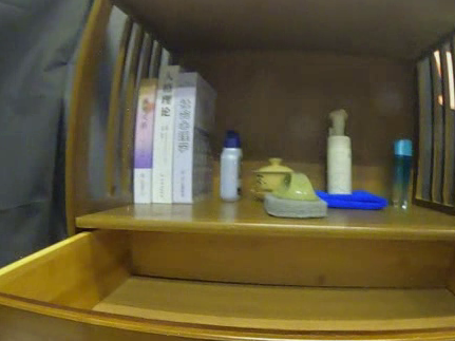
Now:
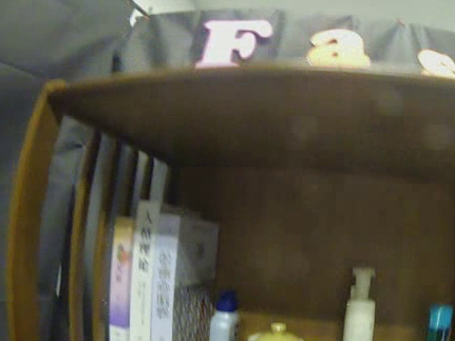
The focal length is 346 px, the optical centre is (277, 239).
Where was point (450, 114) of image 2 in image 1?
out of view
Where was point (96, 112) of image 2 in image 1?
out of view
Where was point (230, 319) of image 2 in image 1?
[236, 153]
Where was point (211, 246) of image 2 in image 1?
[212, 107]
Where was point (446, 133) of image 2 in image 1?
[391, 11]
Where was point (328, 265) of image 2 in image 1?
[308, 123]
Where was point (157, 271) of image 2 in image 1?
[178, 114]
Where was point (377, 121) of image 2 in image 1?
[343, 2]
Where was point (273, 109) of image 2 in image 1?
out of view
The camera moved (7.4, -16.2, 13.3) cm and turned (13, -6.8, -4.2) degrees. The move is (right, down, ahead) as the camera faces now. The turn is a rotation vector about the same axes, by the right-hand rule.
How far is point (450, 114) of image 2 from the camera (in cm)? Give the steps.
Match in image 1: out of view, so can't triangulate
Depth: about 27.0 cm
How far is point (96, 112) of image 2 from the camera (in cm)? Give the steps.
Match in image 1: out of view, so can't triangulate
Depth: about 32.2 cm
